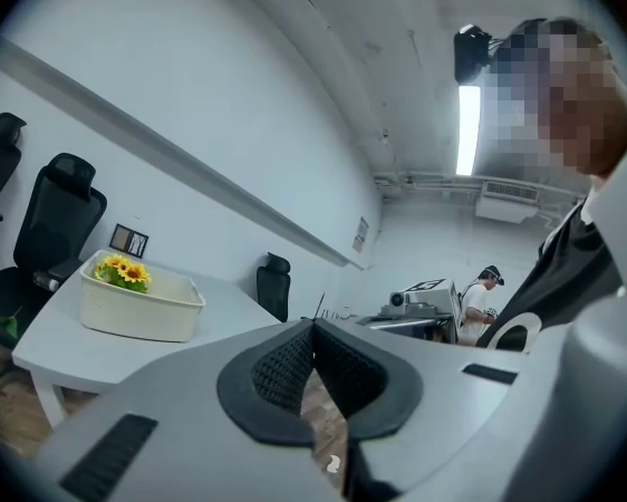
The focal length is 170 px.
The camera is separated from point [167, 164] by 791 millimetres.
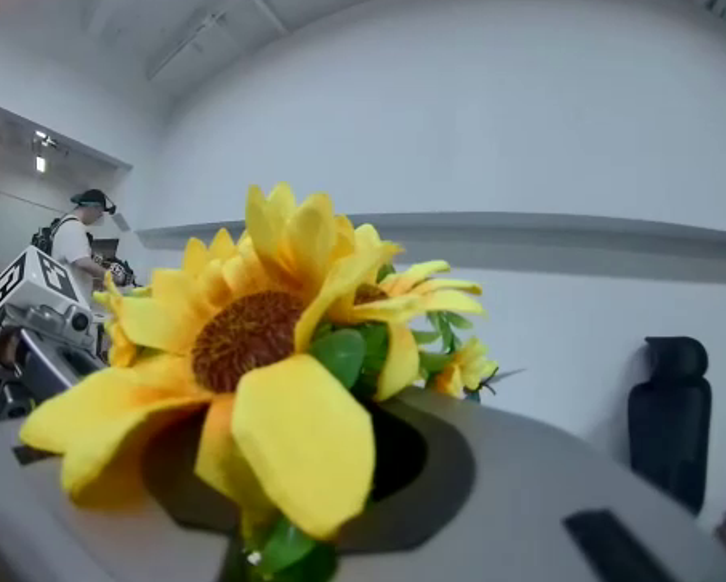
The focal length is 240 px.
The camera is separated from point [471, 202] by 720 millimetres.
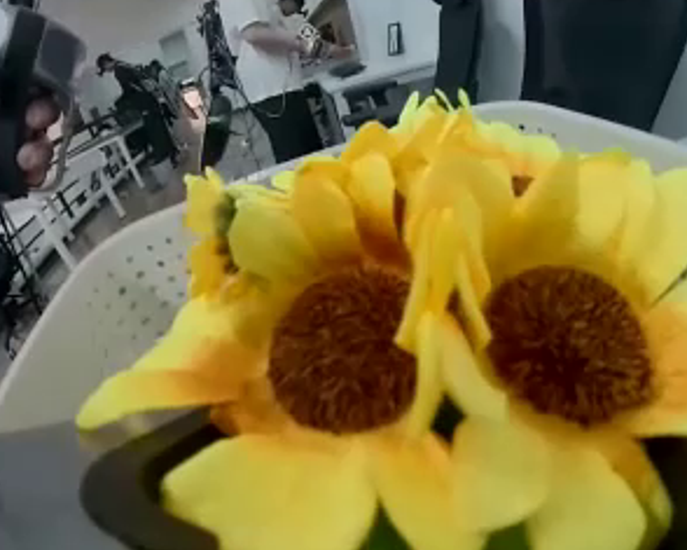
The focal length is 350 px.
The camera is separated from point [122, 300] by 174 millimetres.
